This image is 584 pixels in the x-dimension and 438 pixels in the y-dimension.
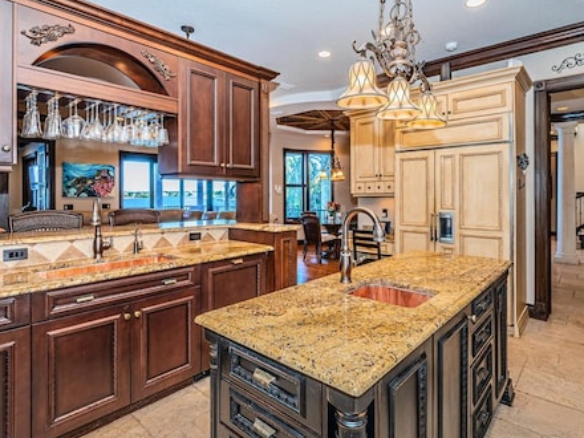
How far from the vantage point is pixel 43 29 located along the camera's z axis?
2372mm

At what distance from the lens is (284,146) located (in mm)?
9398

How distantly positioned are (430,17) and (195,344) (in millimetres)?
3399

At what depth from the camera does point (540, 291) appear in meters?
3.73

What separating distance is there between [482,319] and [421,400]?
75 centimetres

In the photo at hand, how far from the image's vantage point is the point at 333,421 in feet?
3.29

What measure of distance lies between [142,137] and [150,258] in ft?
3.09

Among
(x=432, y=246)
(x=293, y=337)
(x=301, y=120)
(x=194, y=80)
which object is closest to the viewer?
(x=293, y=337)

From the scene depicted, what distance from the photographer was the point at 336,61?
4385mm

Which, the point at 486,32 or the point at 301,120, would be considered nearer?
the point at 486,32

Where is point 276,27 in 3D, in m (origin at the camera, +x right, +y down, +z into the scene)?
(-0.13, -1.86, 3.51)

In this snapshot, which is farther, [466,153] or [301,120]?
[301,120]

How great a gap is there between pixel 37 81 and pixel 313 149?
797 cm

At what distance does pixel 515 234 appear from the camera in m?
3.26

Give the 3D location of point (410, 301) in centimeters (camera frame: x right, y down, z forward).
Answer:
(60, 41, 178)

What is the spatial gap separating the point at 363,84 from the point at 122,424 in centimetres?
244

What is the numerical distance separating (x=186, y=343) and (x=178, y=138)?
1594 millimetres

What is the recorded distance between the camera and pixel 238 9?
126 inches

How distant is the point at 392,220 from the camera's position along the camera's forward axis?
525 cm

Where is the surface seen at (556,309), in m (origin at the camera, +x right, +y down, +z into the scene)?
(3.15, 1.08, 4.08)

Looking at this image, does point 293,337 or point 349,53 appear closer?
point 293,337

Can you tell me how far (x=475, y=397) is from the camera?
1.71m

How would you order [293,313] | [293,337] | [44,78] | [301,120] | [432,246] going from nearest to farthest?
[293,337] < [293,313] < [44,78] < [432,246] < [301,120]
